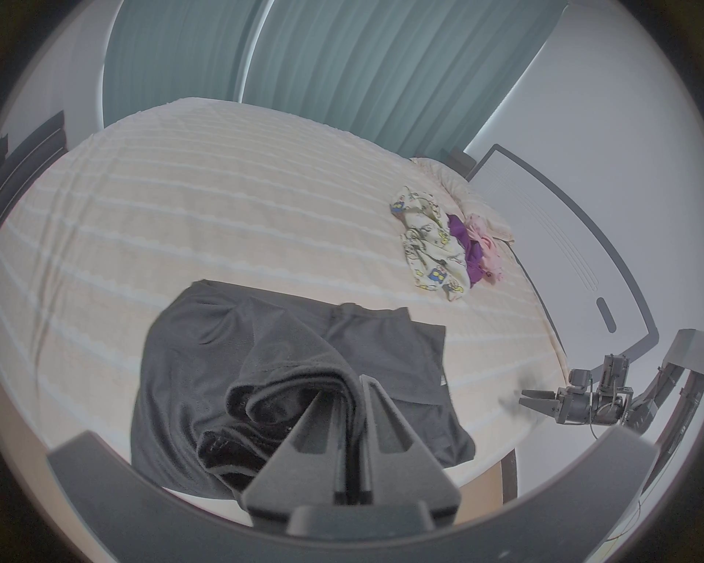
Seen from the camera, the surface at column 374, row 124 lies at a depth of 116 cm.
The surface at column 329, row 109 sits 105 cm from the camera.
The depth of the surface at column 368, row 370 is 21 cm.
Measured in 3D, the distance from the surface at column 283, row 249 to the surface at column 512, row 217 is 123 cm.
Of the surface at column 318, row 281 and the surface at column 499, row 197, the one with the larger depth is the surface at column 499, row 197.
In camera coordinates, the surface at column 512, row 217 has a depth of 86 cm.
